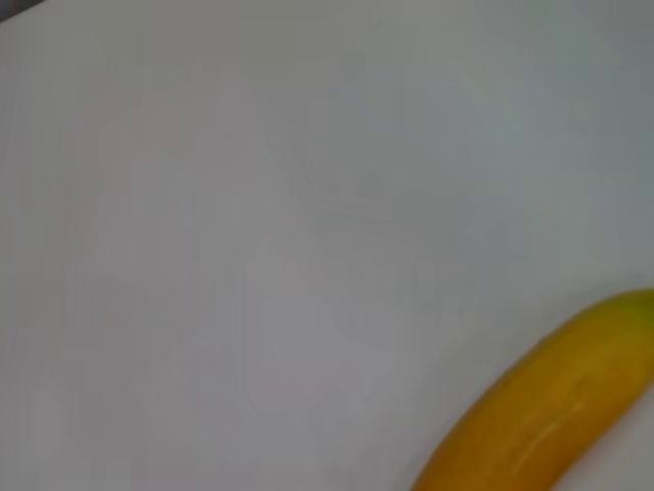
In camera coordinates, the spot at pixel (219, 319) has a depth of 0.289 metres.
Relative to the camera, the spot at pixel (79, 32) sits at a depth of 0.415 metres.
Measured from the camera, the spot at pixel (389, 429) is 0.246 metres away.
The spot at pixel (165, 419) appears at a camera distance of 0.274 metres.
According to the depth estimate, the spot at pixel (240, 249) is 0.304 metres from the camera.
